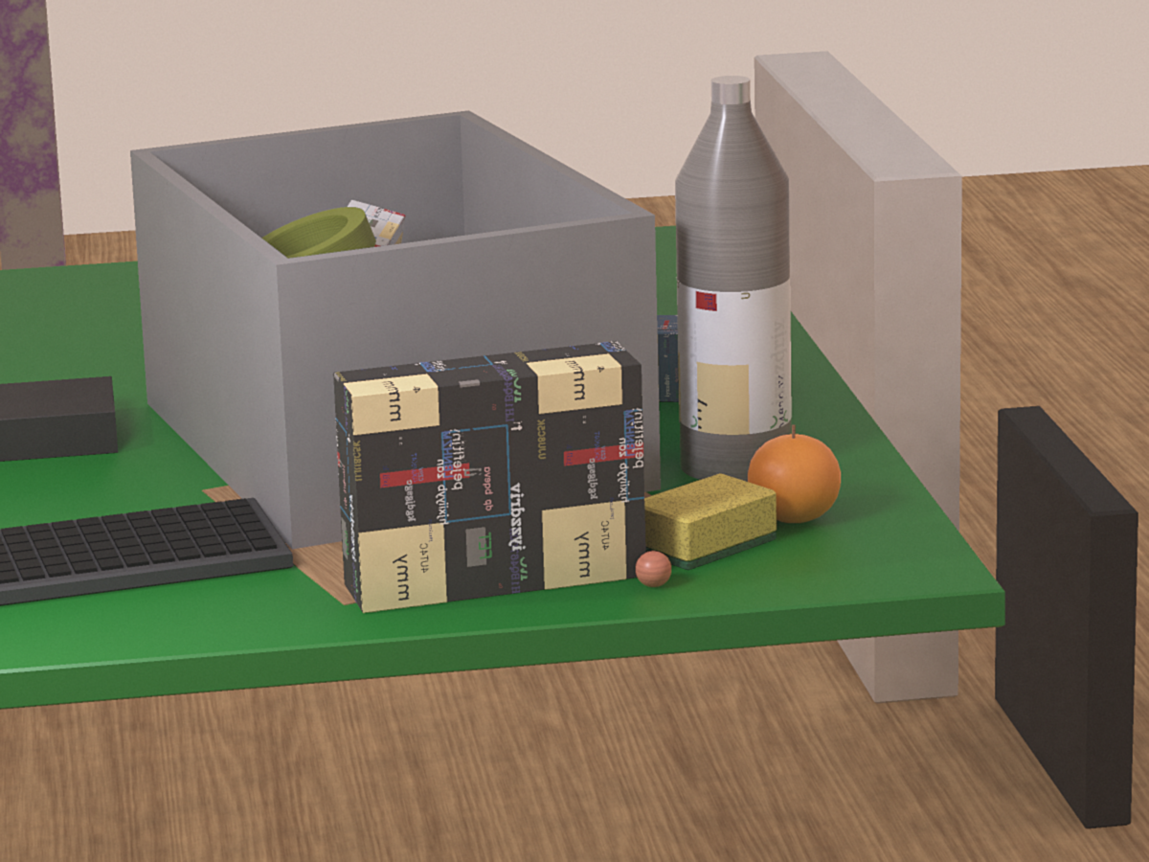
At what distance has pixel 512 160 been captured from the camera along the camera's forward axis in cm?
287.1

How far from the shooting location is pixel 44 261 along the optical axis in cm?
548.6

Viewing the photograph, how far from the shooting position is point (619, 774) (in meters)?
4.517

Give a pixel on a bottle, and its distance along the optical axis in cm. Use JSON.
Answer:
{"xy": [732, 289], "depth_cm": 266.8}

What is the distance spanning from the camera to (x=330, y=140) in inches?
115.60

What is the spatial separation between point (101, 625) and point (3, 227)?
3082 mm

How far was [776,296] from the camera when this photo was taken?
105.65 inches

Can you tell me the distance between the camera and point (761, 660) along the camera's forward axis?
4876mm

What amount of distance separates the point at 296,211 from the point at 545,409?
552mm

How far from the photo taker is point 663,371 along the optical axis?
291.0 centimetres

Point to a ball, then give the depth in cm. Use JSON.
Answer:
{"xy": [653, 569], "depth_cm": 249.1}

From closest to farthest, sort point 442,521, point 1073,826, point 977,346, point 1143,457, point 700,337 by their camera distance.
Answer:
point 442,521 < point 700,337 < point 1073,826 < point 1143,457 < point 977,346

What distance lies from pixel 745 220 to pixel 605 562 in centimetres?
31.0

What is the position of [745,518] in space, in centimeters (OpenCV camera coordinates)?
(12.6, 6.4, 256.5)

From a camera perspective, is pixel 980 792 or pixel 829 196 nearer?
pixel 980 792

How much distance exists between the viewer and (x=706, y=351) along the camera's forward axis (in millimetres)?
2691

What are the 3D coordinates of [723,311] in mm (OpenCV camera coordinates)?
(114, -92, 2675)

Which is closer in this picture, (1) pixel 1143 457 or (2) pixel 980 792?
(2) pixel 980 792

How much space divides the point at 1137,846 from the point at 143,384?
173.8cm
